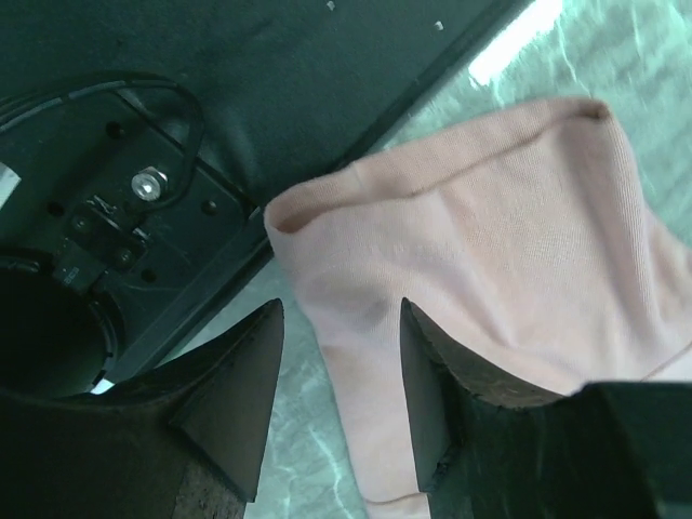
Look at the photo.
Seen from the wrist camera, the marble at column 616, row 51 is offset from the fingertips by 98 mm right.
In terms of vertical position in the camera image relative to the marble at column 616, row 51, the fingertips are further down.
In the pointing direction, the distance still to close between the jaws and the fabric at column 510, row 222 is 43 mm.
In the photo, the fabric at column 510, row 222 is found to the right of the gripper.
